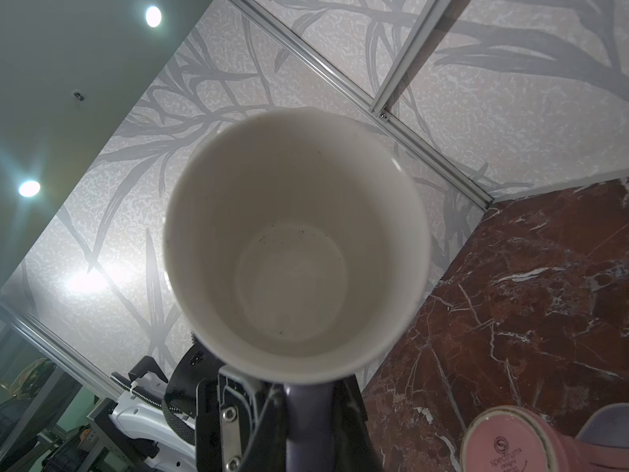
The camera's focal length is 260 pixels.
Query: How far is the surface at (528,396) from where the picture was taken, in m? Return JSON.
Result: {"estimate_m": 0.348}
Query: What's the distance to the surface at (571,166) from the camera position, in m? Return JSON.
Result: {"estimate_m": 0.524}
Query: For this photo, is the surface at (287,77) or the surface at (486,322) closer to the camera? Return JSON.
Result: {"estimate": "surface at (486,322)"}
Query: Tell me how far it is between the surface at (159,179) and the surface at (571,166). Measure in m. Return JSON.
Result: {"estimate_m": 0.948}
